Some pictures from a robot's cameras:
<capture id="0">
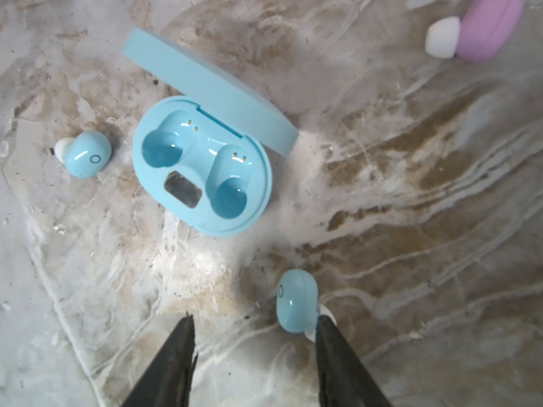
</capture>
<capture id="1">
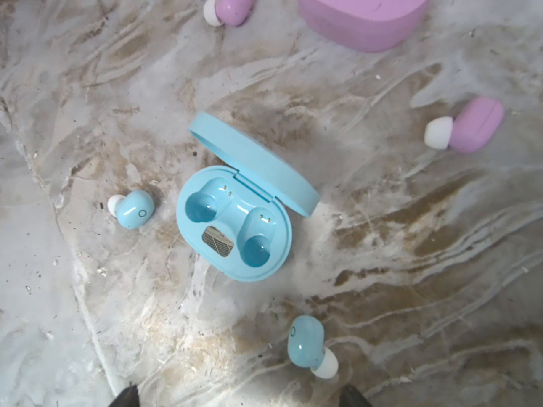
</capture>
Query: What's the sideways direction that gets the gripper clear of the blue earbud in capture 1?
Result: right
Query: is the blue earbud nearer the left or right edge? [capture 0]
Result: left
